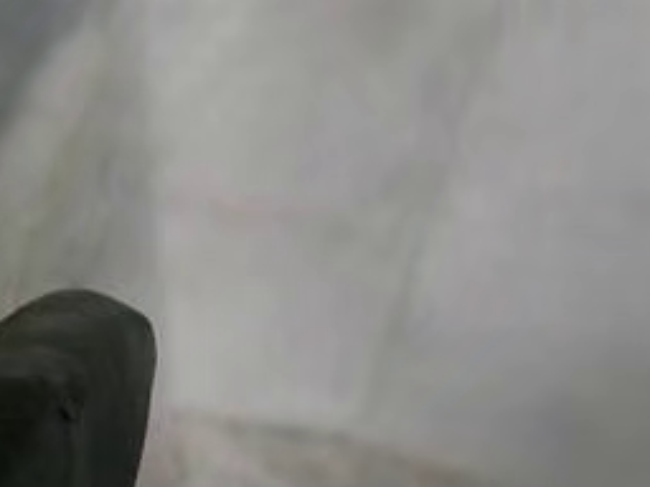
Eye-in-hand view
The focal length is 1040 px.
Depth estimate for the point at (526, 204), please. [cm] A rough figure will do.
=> About 65 cm from the camera.
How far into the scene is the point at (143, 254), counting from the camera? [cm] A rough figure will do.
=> The depth is 67 cm.
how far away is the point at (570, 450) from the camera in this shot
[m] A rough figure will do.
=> The depth is 0.63 m.
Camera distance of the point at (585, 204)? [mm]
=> Looks like 642 mm.
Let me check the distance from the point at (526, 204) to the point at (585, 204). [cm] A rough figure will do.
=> 4 cm
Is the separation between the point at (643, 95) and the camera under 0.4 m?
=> Nope.
